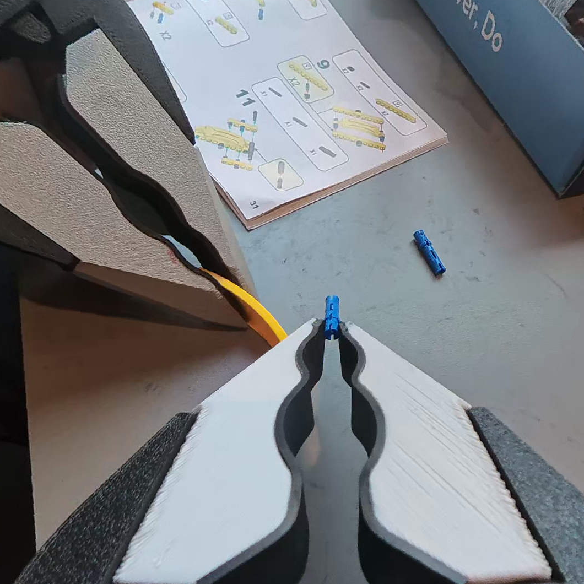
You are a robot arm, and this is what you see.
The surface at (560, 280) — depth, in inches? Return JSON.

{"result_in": 8.0}

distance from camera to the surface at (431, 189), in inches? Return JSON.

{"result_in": 9.3}

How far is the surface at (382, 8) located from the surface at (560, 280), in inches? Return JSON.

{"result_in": 8.8}

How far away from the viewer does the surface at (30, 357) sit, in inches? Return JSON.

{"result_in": 7.1}

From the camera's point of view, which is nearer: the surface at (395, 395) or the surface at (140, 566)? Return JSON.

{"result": "surface at (140, 566)"}

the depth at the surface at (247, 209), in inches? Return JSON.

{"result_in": 8.7}

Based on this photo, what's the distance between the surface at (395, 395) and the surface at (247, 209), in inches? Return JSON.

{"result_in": 5.6}

